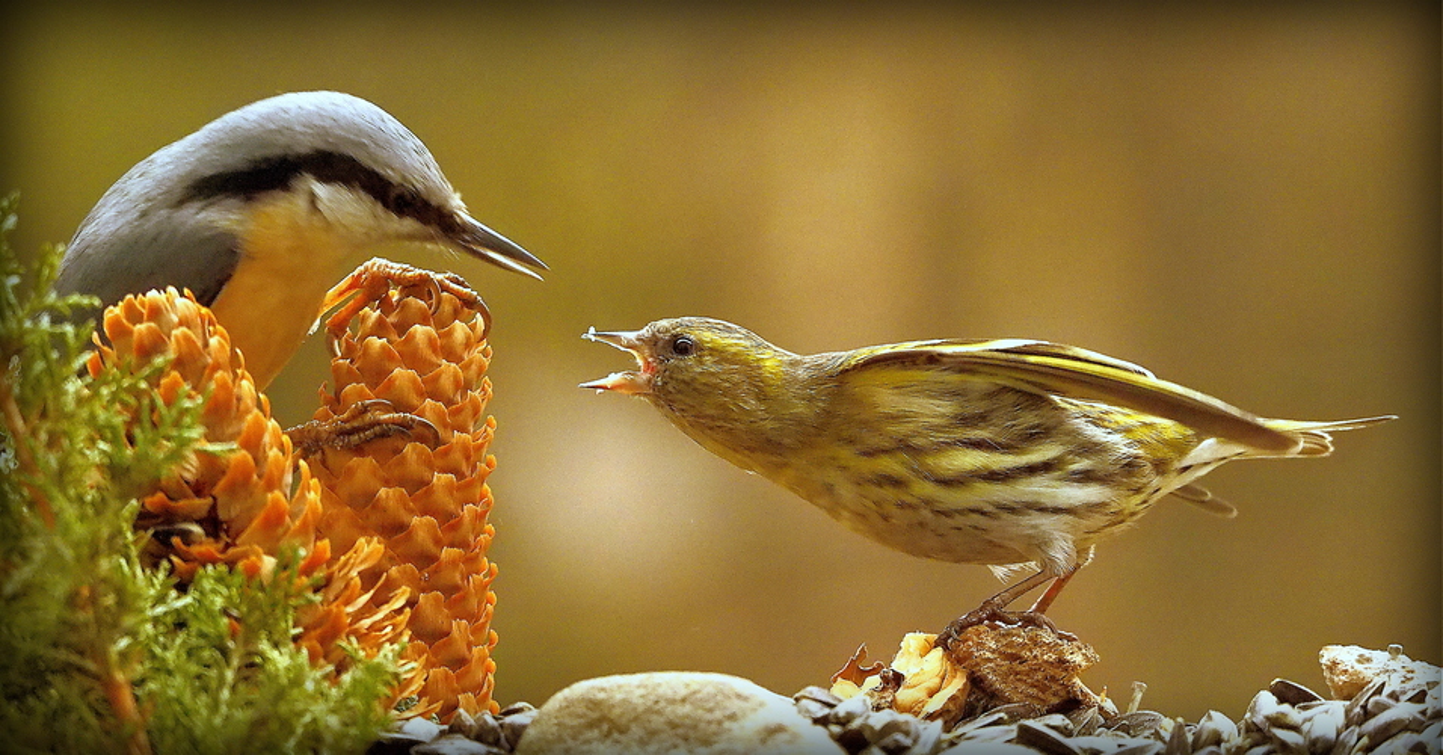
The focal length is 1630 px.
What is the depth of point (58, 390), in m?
0.16
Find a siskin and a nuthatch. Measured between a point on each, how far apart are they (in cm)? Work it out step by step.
Siskin: at (956, 438), depth ≈ 25.5 cm
Nuthatch: at (272, 219), depth ≈ 24.0 cm
Gap in the image plane ≈ 10.8 cm
Depth gap = 25.5 − 24.0 = 1.5 cm
Distance = √(gap in the image plane² + depth gap²) = √(10.8² + 1.5²) = 10.9 cm
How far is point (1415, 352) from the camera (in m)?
0.33
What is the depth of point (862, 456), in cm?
25.4
